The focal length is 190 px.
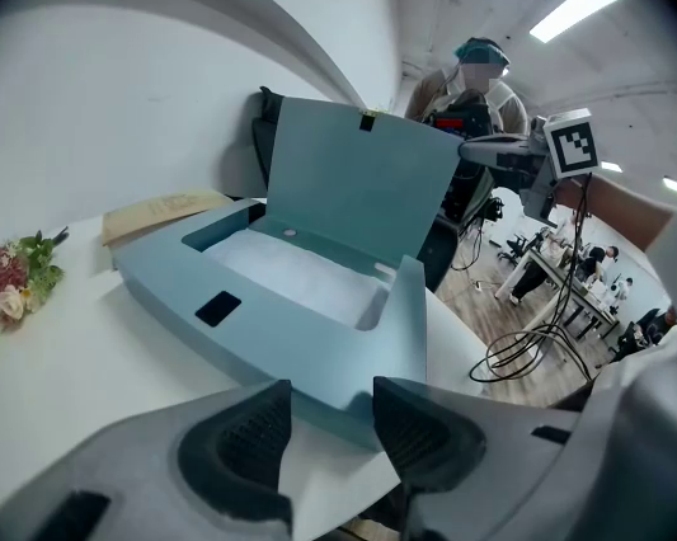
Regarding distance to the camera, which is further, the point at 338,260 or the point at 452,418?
the point at 338,260

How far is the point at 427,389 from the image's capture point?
0.228 feet

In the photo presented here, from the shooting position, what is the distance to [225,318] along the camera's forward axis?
0.119 m

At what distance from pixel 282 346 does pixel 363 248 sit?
26.4 cm

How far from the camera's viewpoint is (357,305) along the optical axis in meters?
0.244

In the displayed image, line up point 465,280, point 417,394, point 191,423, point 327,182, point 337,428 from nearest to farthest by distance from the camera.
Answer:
point 191,423 < point 417,394 < point 337,428 < point 327,182 < point 465,280

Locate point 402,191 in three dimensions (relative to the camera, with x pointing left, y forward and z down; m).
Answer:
(-0.101, 0.288, -0.127)

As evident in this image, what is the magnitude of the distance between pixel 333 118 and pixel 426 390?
1.171ft

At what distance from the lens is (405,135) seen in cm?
24.5

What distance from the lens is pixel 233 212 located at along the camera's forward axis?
0.275 meters

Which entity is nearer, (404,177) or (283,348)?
(283,348)

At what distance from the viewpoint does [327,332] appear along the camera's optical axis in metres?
0.134

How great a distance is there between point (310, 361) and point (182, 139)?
86.5 cm

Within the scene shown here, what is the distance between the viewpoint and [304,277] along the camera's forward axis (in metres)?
0.258

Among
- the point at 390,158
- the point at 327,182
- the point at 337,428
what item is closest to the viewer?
the point at 337,428

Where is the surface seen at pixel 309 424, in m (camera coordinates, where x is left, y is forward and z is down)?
(0.023, 0.126, 0.125)

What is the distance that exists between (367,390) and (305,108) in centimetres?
39.0

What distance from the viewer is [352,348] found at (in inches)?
5.04

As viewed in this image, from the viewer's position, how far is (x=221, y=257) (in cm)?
24.1

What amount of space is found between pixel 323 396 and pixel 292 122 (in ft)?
1.264

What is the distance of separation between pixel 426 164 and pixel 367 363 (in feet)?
0.935

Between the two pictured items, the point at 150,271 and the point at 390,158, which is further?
the point at 390,158

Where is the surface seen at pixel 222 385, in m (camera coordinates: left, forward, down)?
(0.099, 0.130, 0.098)
